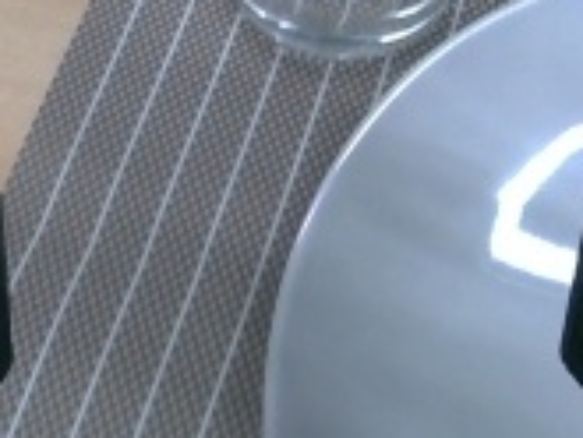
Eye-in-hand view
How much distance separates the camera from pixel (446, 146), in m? It's 0.171 metres away.
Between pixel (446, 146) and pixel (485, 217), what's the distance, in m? Looks like 0.018 metres.
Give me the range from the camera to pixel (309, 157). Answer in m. It's 0.180 metres away.
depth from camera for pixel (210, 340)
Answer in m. Roughly 0.168 metres from the viewpoint.
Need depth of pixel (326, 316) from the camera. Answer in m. The depth is 0.156 metres.
